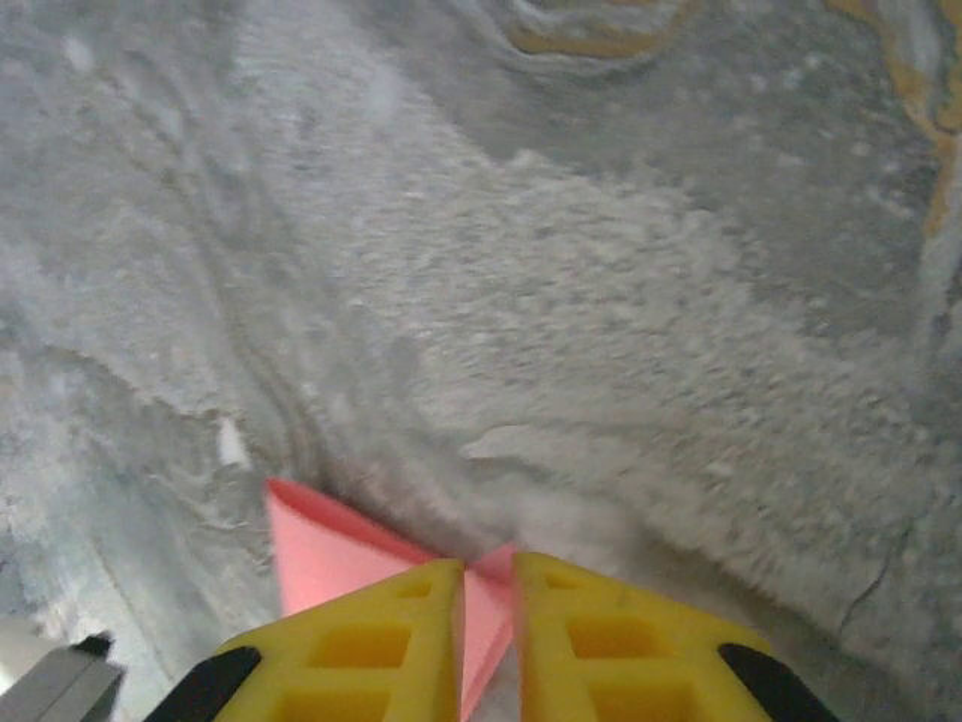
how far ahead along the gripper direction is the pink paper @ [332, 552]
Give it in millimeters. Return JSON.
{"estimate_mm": 43}
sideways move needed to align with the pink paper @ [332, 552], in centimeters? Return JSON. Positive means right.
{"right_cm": -3.8}
